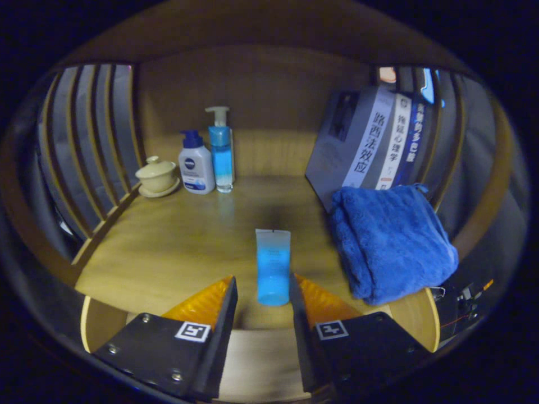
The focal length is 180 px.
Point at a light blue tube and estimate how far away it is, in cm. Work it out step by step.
Position in the image: (273, 264)
Opposite edges: (257, 268), (290, 267)
Span in pixels = sqrt((290 - 257)**2 + (268 - 267)**2) = 33 px
Physical span ~ 3.5 cm
Distance from the camera = focal length * physical span / span in pixels = 180 * 3.5 / 33 = 19.1 cm
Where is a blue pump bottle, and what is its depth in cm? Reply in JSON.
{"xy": [222, 151], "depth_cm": 30.0}
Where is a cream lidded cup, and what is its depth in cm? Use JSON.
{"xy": [157, 175], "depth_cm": 29.0}
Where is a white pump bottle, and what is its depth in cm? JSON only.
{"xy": [196, 168], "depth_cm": 30.3}
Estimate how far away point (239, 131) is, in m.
0.347
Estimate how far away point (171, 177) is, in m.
0.325
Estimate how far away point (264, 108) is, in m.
0.318
